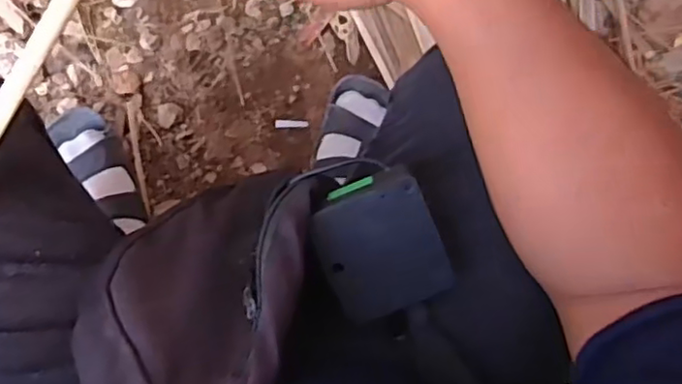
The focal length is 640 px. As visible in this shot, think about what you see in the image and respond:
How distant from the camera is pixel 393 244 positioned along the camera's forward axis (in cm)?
38.0

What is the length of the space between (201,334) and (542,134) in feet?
0.69

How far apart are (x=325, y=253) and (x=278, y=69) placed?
0.49m

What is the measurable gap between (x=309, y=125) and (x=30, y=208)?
0.45 m

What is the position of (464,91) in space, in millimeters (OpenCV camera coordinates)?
(68, -56, 354)

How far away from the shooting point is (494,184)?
0.37 m

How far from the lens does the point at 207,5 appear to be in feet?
2.61

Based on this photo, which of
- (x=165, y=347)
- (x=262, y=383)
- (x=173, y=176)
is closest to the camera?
(x=262, y=383)

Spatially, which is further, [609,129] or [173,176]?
[173,176]

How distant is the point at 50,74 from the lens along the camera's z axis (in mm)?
754

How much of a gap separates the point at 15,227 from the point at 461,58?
0.927 feet

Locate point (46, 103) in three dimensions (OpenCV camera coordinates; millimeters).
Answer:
(-351, -106, 753)

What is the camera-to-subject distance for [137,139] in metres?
0.75

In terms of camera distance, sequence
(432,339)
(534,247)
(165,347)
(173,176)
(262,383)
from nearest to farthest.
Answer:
(262,383), (165,347), (534,247), (432,339), (173,176)

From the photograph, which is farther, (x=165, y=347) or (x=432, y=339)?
(x=432, y=339)

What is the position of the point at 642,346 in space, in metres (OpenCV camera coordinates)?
(0.141, 0.073, 0.303)

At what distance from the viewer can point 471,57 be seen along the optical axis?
0.34m

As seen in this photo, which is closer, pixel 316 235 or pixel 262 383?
pixel 262 383

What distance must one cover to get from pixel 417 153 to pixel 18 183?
0.26 metres

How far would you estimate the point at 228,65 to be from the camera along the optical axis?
0.81 metres

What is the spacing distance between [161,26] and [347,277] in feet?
1.70

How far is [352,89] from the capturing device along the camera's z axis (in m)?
0.78

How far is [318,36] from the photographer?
2.664 feet
